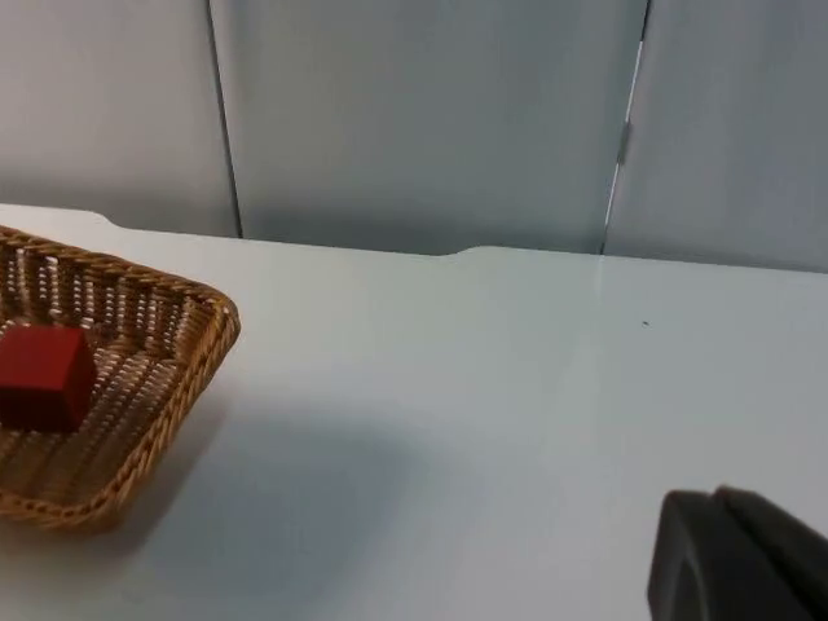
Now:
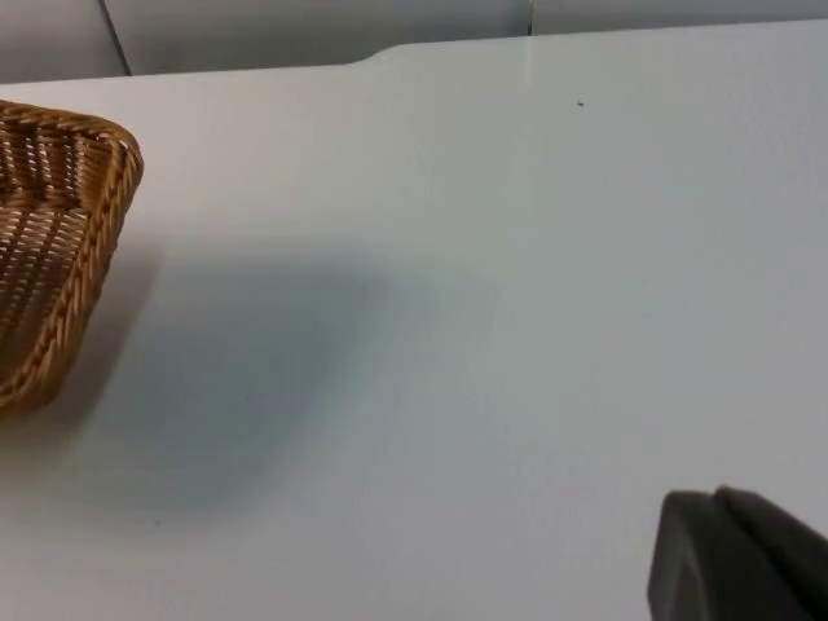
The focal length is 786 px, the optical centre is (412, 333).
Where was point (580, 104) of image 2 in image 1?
[645, 322]
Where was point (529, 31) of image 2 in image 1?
[602, 249]
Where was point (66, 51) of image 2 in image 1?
[187, 207]
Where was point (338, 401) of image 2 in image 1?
[377, 575]
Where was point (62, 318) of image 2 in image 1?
[147, 452]
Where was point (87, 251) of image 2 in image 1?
[179, 396]
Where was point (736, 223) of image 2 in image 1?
[785, 464]
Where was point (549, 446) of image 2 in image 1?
out of view
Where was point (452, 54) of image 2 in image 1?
[529, 262]
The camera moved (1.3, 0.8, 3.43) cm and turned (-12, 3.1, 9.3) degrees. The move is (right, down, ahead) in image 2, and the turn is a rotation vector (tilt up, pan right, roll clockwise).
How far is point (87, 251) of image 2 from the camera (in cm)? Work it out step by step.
Same point in image 1: (179, 396)
Lens distortion: small
With the camera's turn undone = (179, 396) rotated by (12, -3.1, -9.3) degrees = (132, 272)
Disparity in x = 132 − 87 = 45 px
Pixels from centre = 132 − 412 = -280 px
Depth = (focal length × move right − pixels from centre × move ahead) / disparity = (786 × 1.3 − (-280) × 3.43) / 45 = (1021.8 − (-960.4)) / 45 = 1982.2 / 45 = 44.0 cm
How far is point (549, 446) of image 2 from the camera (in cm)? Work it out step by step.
Same point in image 1: out of view, so can't triangulate
Depth ≈ 45.0 cm
